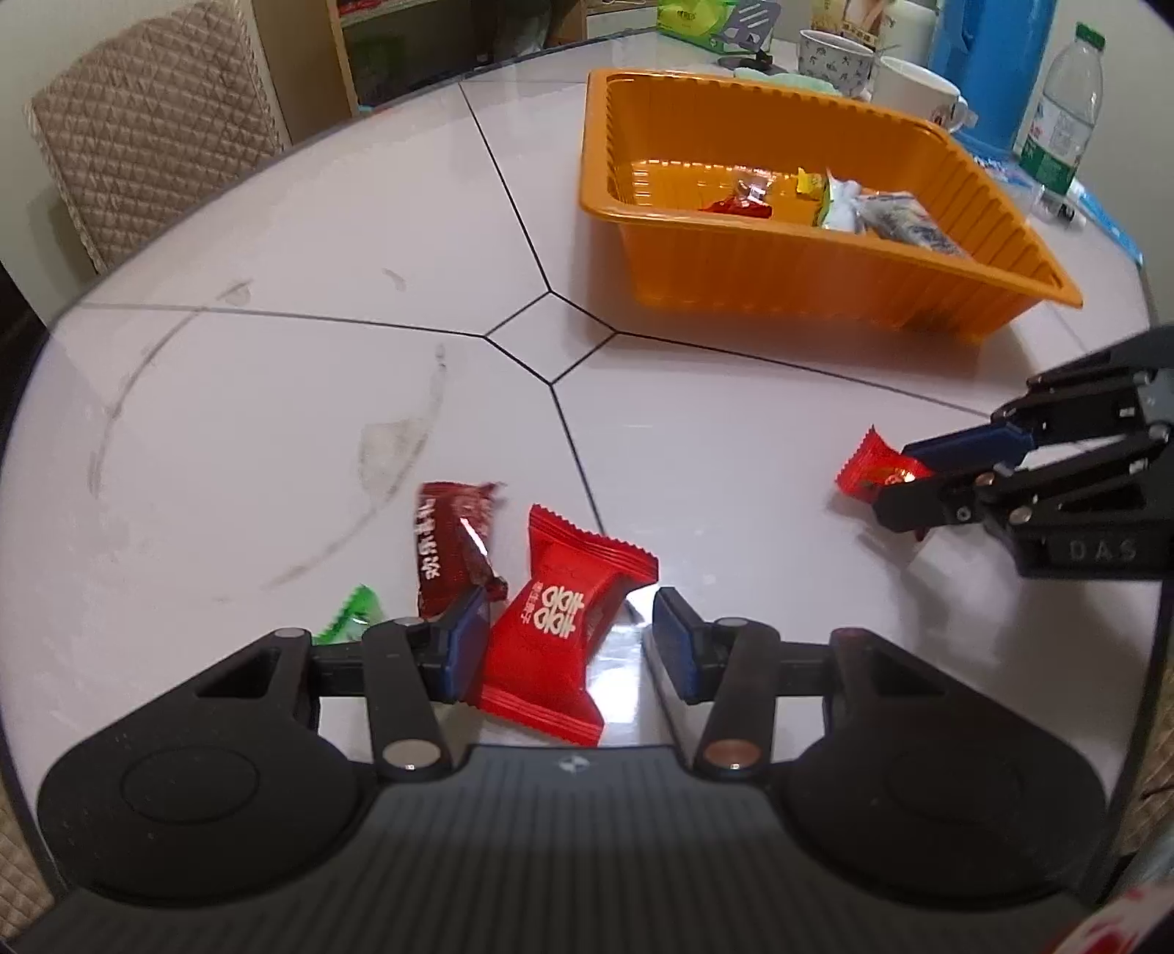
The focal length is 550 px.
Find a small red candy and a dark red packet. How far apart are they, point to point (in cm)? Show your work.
Small red candy: at (874, 465), depth ≈ 18.6 cm
Dark red packet: at (454, 514), depth ≈ 18.4 cm
Offset across the image ≈ 15.6 cm
Depth offset = 18.6 - 18.4 = 0.2 cm
Total distance = √(offset across the image² + depth offset²) = √(15.6² + 0.2²) = 15.6 cm
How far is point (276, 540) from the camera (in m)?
0.197
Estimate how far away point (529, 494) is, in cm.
20.7
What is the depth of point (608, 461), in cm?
21.5
